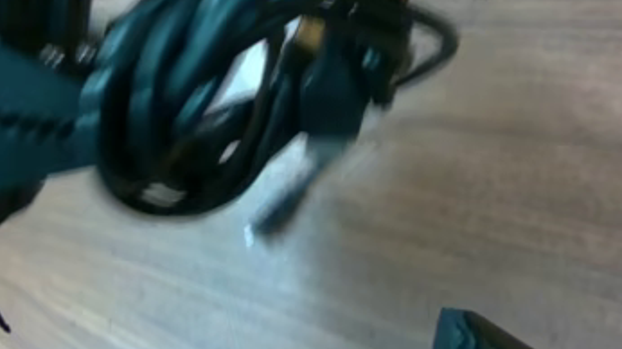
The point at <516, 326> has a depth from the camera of 31.8 cm.
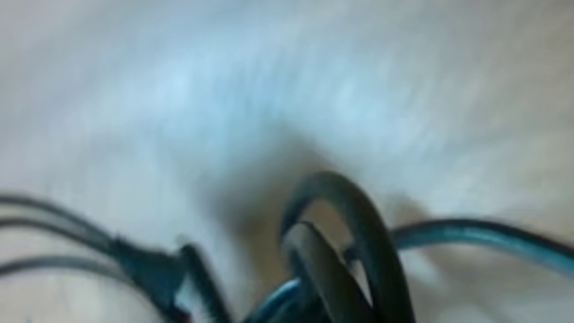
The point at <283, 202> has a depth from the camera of 35.8 cm.
